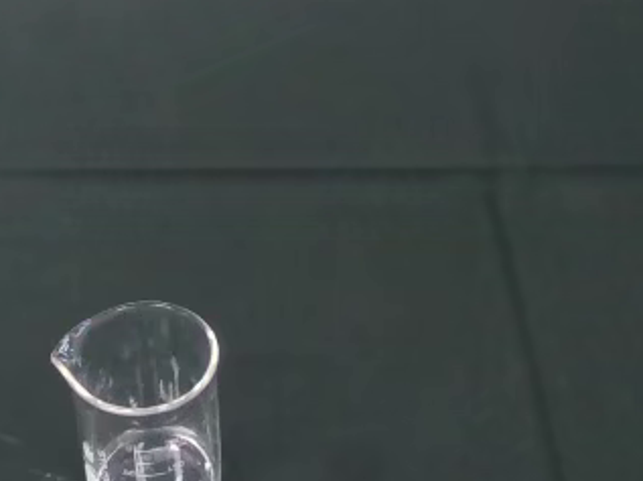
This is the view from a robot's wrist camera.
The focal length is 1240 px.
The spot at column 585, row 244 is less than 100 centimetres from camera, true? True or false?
true
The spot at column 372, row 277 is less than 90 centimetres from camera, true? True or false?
true
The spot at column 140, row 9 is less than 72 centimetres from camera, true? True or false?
false
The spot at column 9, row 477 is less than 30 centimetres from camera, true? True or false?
false
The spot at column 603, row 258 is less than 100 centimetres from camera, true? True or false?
true
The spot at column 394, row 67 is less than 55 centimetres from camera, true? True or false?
false
